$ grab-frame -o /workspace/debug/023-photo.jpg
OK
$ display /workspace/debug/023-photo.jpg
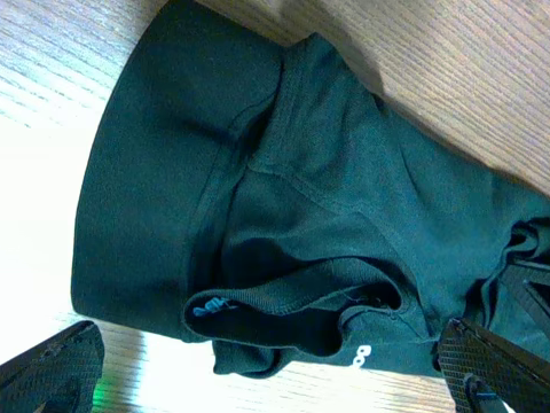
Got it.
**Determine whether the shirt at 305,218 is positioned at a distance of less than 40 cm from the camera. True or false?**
true

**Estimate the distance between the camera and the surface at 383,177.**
19.0 cm

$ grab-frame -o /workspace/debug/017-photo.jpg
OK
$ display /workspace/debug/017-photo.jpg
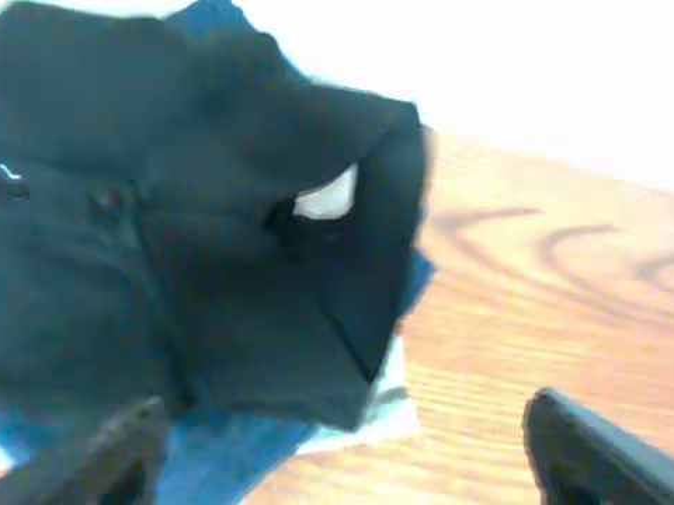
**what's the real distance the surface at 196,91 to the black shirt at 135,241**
8.2 cm

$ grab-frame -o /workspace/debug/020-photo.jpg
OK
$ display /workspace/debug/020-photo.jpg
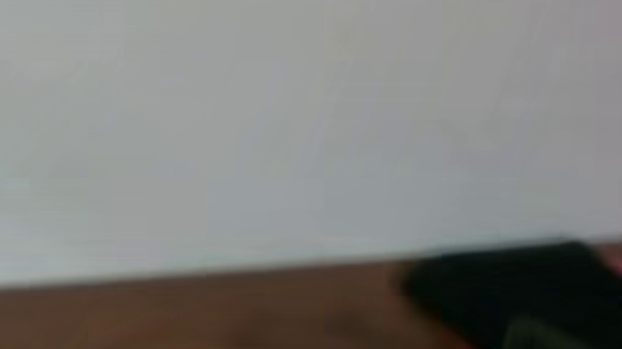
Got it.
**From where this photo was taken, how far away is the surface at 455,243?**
60.8 cm

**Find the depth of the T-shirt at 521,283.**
52.5 cm

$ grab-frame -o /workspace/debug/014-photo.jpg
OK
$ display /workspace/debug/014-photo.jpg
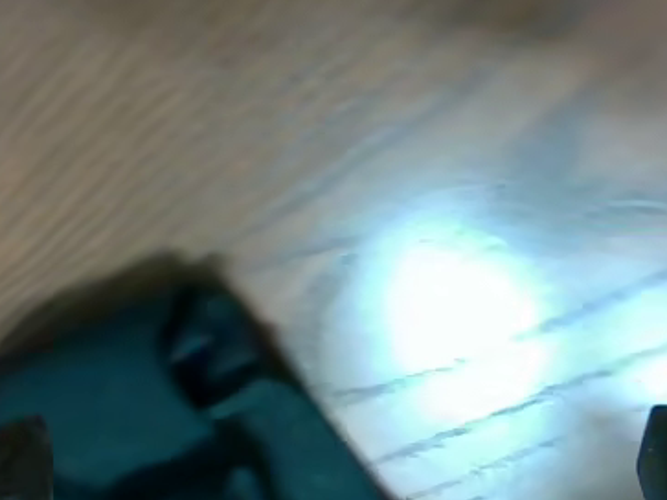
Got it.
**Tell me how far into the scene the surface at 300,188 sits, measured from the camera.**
16.8 cm

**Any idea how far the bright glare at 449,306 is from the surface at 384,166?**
4.5 cm

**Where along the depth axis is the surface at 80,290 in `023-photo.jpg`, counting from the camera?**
20.6 cm

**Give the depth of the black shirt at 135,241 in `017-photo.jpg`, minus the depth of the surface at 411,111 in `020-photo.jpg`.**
-31.3 cm

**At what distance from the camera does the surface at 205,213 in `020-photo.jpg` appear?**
55.2 cm

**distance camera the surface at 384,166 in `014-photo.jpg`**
16.0 cm

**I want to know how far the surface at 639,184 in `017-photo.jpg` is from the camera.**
45.6 cm

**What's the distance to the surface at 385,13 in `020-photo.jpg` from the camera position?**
46.5 cm

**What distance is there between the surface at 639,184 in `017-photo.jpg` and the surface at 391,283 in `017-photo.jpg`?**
37.1 cm

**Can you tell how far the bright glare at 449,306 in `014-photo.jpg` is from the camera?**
17.2 cm

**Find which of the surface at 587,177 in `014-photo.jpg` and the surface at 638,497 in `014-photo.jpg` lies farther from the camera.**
the surface at 638,497 in `014-photo.jpg`

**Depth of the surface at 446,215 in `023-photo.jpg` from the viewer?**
22.8 cm

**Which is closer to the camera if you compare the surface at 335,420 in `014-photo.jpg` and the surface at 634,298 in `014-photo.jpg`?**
the surface at 634,298 in `014-photo.jpg`

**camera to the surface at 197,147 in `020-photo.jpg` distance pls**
50.9 cm

